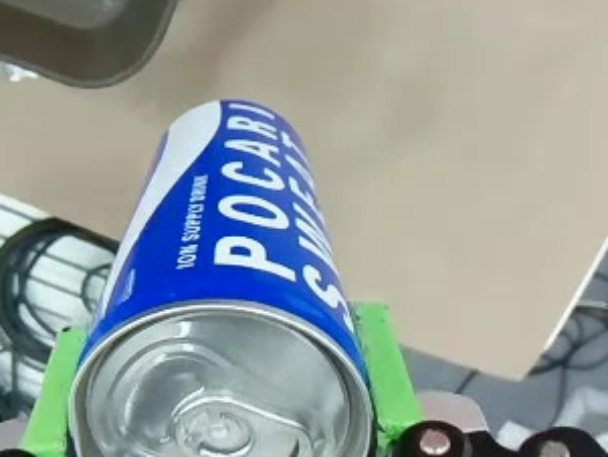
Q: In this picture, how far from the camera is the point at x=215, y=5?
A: ~48.5 cm
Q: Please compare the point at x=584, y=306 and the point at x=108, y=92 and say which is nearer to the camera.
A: the point at x=108, y=92
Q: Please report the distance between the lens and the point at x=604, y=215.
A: ~57.9 cm
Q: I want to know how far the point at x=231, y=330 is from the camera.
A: ~11.6 cm
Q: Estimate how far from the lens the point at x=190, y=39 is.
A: ~49.2 cm
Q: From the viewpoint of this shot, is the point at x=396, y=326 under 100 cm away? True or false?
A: true
